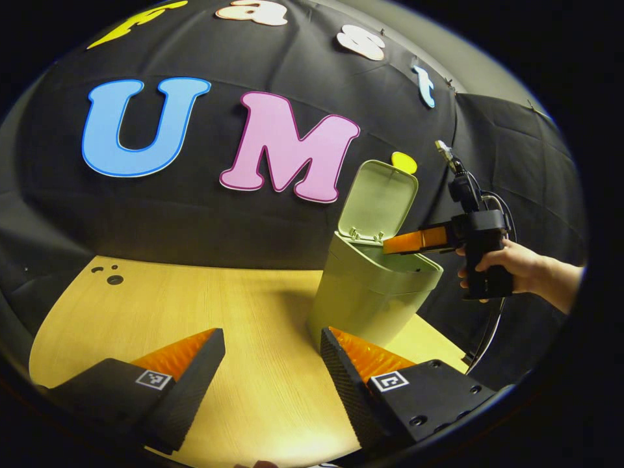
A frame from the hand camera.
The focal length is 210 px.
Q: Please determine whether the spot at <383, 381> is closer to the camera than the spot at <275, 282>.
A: yes
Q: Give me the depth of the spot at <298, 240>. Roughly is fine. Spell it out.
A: sixty-seven centimetres
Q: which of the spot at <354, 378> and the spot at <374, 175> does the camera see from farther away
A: the spot at <374, 175>
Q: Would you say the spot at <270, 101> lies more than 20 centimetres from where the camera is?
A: yes
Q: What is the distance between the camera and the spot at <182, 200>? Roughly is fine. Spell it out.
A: forty-six centimetres
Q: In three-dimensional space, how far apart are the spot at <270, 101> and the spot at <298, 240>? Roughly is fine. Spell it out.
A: forty-eight centimetres
